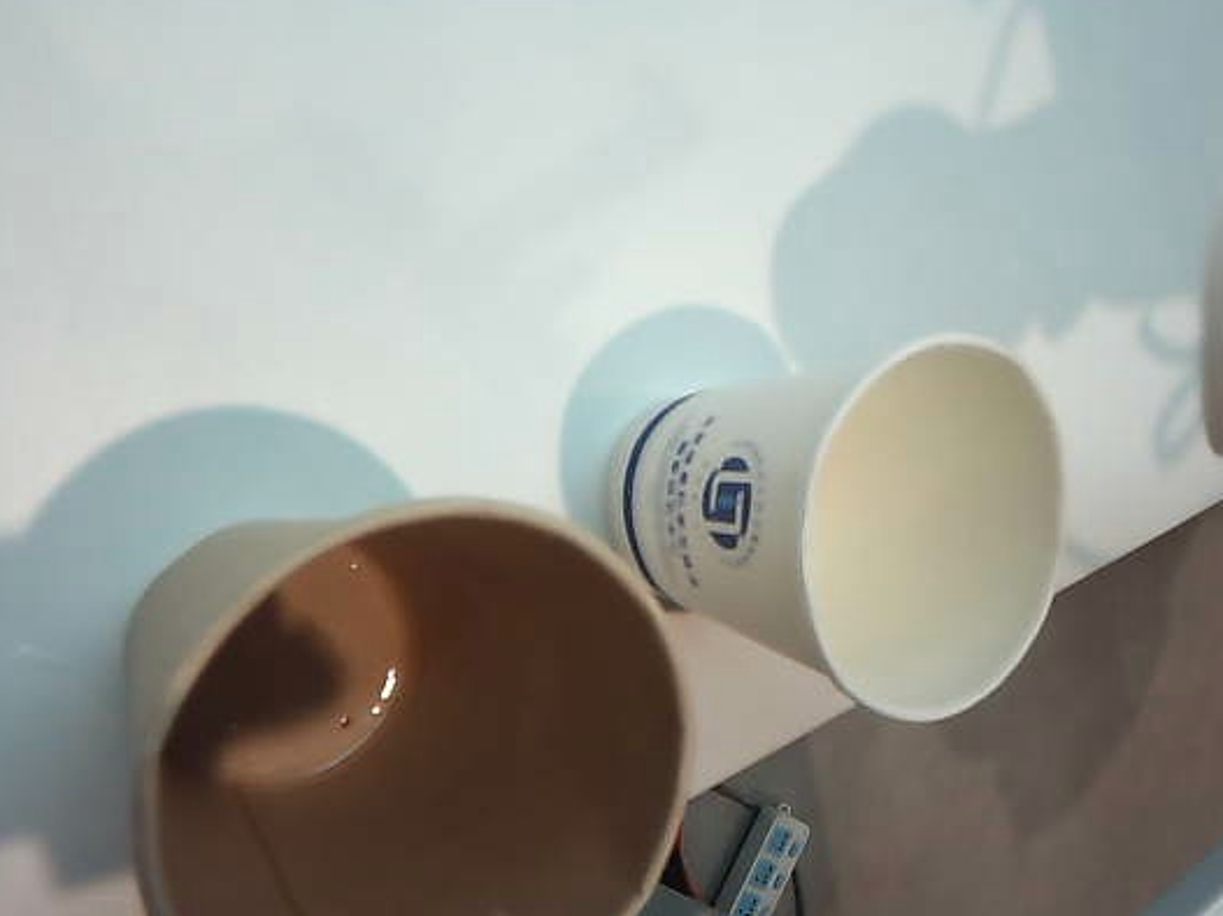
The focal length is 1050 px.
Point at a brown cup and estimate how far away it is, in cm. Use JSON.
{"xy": [412, 721], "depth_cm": 22.5}
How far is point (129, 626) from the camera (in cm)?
19.9
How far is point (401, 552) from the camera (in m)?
0.220
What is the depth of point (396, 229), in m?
0.220
